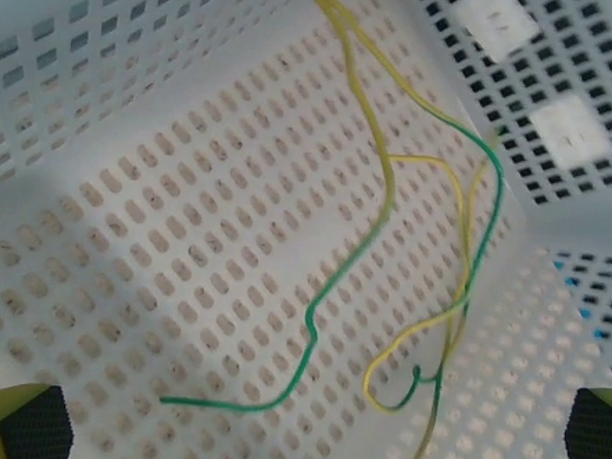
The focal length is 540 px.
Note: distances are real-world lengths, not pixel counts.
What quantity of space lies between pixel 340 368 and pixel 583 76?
0.652 ft

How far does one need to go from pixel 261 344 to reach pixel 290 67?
0.450 feet

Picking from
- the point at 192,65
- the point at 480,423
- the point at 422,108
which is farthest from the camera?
the point at 422,108

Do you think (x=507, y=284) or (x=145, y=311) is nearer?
(x=145, y=311)

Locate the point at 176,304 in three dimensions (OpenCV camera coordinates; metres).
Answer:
(-0.055, 0.032, 0.233)

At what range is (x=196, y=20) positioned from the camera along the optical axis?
20.1 centimetres

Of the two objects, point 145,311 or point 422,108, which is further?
point 422,108

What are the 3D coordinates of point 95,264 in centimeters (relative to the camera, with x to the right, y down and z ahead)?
(-8.5, 1.4, 21.7)

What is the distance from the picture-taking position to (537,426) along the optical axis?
0.789 ft

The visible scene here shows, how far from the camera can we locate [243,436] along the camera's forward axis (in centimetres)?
24.3

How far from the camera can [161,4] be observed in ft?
0.557

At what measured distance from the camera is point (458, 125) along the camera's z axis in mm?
319

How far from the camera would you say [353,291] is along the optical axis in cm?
27.9

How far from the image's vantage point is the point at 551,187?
12.87 inches

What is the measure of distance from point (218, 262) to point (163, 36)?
0.100 m

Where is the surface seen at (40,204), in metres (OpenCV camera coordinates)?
(-0.102, -0.010, 0.208)

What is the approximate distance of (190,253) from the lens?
238 millimetres

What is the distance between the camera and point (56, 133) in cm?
19.4

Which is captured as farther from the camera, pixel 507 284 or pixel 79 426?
pixel 507 284

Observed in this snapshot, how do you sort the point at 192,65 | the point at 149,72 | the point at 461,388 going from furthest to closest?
the point at 461,388
the point at 192,65
the point at 149,72

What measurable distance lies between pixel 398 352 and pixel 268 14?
18.4 cm

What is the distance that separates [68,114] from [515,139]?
0.814 ft

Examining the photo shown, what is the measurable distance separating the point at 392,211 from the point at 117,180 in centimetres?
14.5
